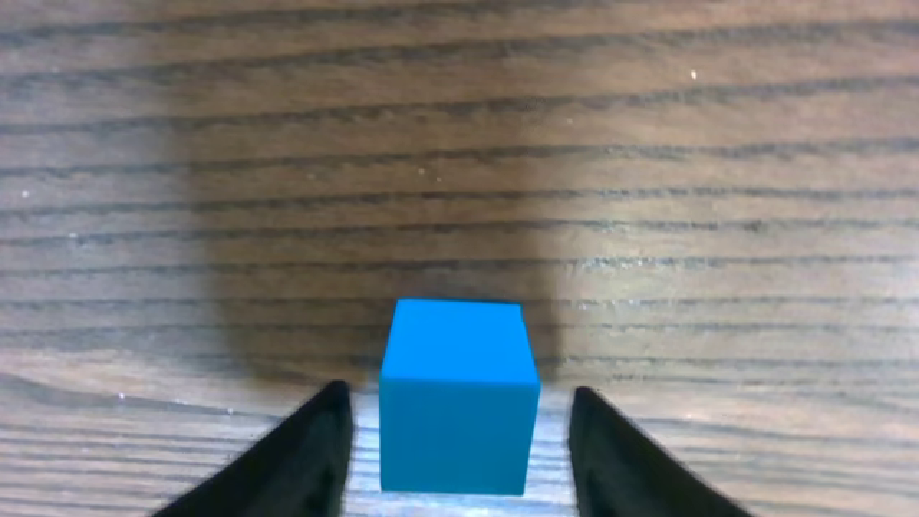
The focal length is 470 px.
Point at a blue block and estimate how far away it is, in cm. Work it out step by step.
Location: (457, 375)
Edge pixels: (381, 394), (538, 400)
Size in pixels = sqrt((538 - 381)^2 + (400 - 394)^2) = 157 px
Actual size ≈ 2.5 cm
Depth = focal length * actual size / size in pixels = 470 * 2.5 / 157 = 7.5 cm
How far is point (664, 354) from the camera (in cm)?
10.4
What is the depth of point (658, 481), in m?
0.066
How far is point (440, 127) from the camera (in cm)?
8.7
